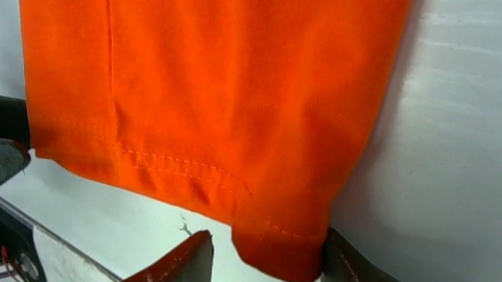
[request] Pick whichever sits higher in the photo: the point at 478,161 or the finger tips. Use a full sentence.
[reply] In the photo, the point at 478,161 appears higher than the finger tips.
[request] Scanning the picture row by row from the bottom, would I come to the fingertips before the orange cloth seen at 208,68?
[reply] Yes.
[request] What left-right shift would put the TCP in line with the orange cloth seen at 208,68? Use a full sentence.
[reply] The lateral move that lines the hand up with the orange cloth seen at 208,68 is 20 mm left.
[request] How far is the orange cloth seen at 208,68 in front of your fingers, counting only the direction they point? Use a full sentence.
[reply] Looking down the gripper's axis, the fingertips are behind the orange cloth seen at 208,68 by 45 mm.
